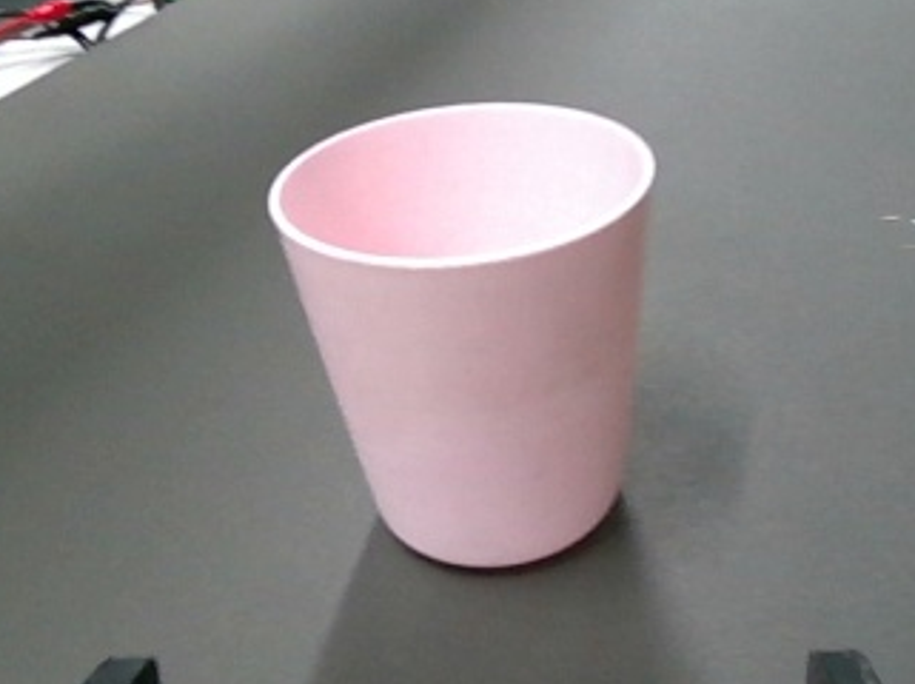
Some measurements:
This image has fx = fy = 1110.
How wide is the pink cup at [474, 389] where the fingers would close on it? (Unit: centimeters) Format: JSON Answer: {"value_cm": 6.5}
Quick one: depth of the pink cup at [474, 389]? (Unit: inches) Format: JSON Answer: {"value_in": 8.1}
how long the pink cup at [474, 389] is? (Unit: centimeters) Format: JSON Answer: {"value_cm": 10.1}
